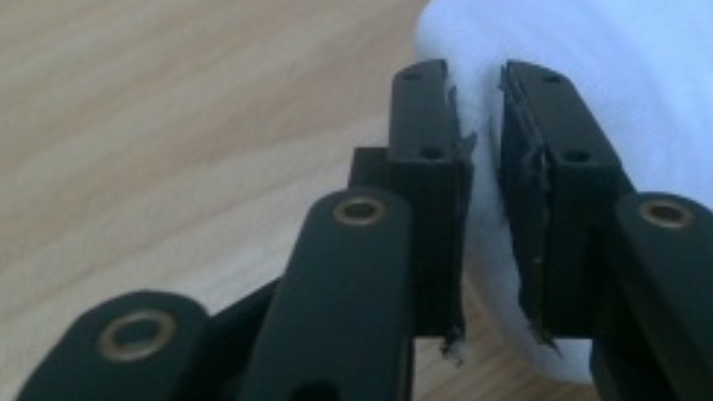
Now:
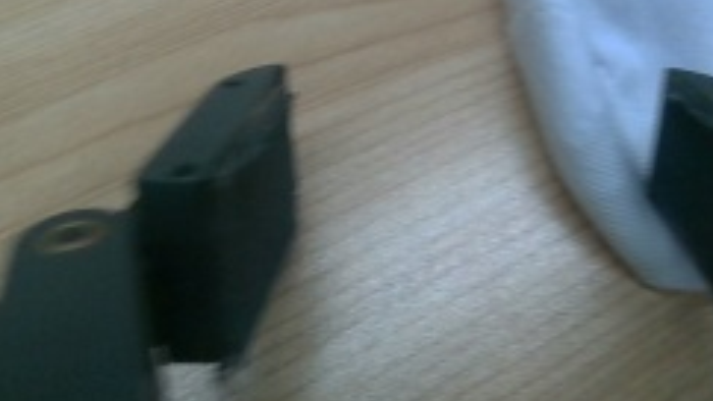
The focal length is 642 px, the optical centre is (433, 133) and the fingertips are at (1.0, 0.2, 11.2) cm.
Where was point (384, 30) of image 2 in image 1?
[303, 166]
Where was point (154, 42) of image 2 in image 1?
[108, 191]
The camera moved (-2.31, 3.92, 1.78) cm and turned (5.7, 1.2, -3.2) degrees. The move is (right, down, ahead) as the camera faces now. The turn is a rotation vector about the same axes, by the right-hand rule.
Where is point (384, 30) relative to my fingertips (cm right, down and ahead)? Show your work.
Match in image 1: (303, 166)
Lens distortion: small
With the camera's turn undone = (303, 166) rotated by (-5.7, -1.2, 3.2) degrees = (284, 223)
Shift in y = 223 - 30 = 193 px
Pixels from centre = 223 - 133 = 90 px
Depth = (focal length × move down - pixels from centre × move ahead) / shift = (642 × 3.92 - 90 × 1.78) / 193 = (2516.64 - 160.2) / 193 = 2356.44 / 193 = 12.2 cm
Right of the camera = (x - centre x) × depth / focal length = (384 - 433) × 12.2 / 642 = -0.9 cm
Down from the camera = (y - centre y) × depth / focal length = (30 - 133) × 12.2 / 642 = -2.0 cm
From the fingertips = (right, down, depth) - fingertips = (-0.9, -2.0, 12.2) - (1.0, 0.2, 11.2) = (-1.9, -2.2, 1.0) cm
Between the fingers? no
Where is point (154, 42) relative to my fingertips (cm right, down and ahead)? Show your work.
Match in image 1: (108, 191)
Lens distortion: small
With the camera's turn undone = (108, 191) rotated by (-5.7, -1.2, 3.2) degrees = (82, 238)
Shift in y = 238 - 42 = 196 px
Pixels from centre = 238 - 133 = 105 px
Depth = (focal length × move down - pixels from centre × move ahead) / shift = (642 × 3.92 - 105 × 1.78) / 196 = (2516.64 - 186.9) / 196 = 2329.74 / 196 = 11.9 cm
Right of the camera = (x - centre x) × depth / focal length = (154 - 433) × 11.9 / 642 = -5.2 cm
Down from the camera = (y - centre y) × depth / focal length = (42 - 133) × 11.9 / 642 = -1.7 cm
From the fingertips = (right, down, depth) - fingertips = (-5.2, -1.7, 11.9) - (1.0, 0.2, 11.2) = (-6.2, -1.9, 0.7) cm
Between the fingers? no
